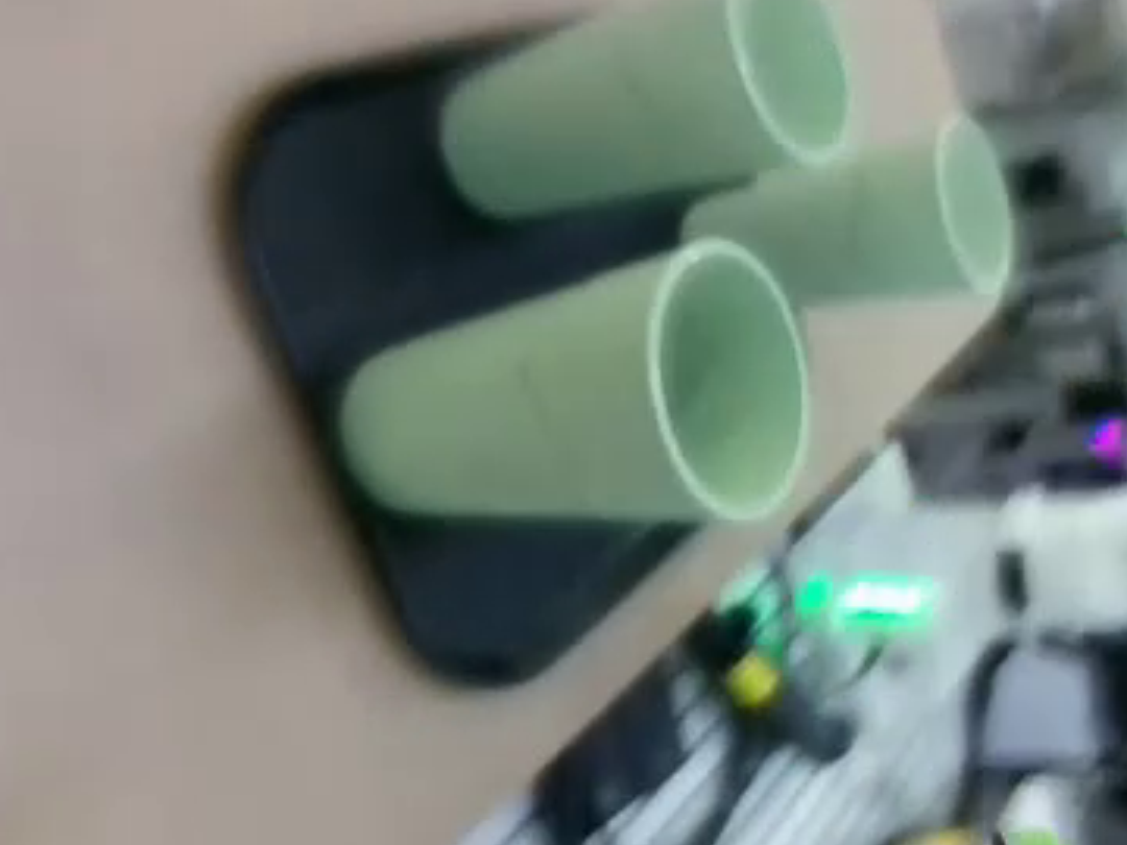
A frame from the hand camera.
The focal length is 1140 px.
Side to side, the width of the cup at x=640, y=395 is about 7.3cm.
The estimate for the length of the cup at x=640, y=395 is 16.7cm.
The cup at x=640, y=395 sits 32.2cm from the camera.
